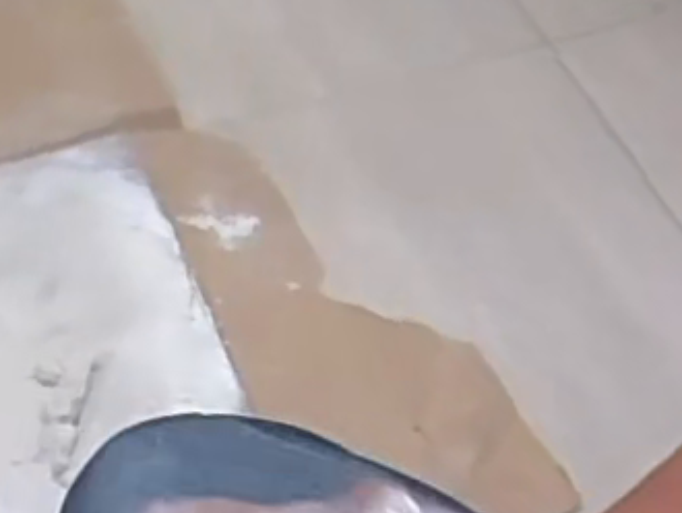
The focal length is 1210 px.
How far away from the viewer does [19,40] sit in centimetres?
120.6

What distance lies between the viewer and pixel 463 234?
111.1 centimetres

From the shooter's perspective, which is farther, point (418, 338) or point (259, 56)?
point (259, 56)

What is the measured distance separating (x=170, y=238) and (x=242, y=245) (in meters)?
0.06

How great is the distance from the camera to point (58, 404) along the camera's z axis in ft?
3.00

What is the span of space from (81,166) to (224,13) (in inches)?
10.41

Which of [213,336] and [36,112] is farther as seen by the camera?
[36,112]

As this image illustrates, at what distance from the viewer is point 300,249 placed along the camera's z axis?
1059mm

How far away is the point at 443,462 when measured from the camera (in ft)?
3.09

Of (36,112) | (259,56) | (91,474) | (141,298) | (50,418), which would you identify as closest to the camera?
(91,474)

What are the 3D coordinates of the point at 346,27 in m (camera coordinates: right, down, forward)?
(0.005, -0.241, 1.280)

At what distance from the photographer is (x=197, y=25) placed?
4.059 feet

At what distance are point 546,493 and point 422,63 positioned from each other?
1.687 ft

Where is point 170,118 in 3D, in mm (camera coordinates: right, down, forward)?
(-162, -131, 1137)

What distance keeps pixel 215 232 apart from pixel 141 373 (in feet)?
0.54

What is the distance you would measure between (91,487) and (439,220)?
1.725 ft

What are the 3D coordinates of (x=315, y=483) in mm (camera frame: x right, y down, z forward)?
(-14, 117, 630)

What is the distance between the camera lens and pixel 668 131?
1.17 metres

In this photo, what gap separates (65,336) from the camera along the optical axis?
96.9 centimetres

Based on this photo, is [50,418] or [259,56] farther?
[259,56]

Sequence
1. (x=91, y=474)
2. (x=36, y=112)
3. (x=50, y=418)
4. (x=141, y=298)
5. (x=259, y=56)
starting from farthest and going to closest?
1. (x=259, y=56)
2. (x=36, y=112)
3. (x=141, y=298)
4. (x=50, y=418)
5. (x=91, y=474)

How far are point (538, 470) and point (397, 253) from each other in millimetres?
235

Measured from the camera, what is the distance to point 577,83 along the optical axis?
48.16 inches
